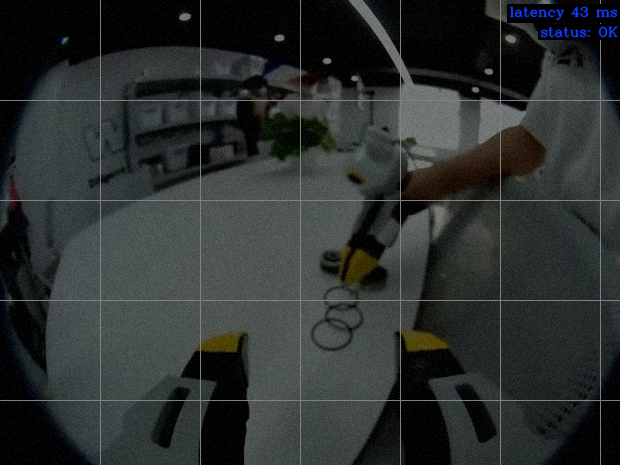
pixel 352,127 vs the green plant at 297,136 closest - the green plant at 297,136
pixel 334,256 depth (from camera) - 307 millimeters
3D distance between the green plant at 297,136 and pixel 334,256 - 710 millimeters
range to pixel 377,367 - 169 millimeters
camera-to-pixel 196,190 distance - 770 millimeters
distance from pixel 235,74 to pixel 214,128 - 819 millimeters
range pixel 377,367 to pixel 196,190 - 903 millimeters
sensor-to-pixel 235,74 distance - 1903 millimeters
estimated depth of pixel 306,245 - 371 millimeters
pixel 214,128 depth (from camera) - 2328 millimeters
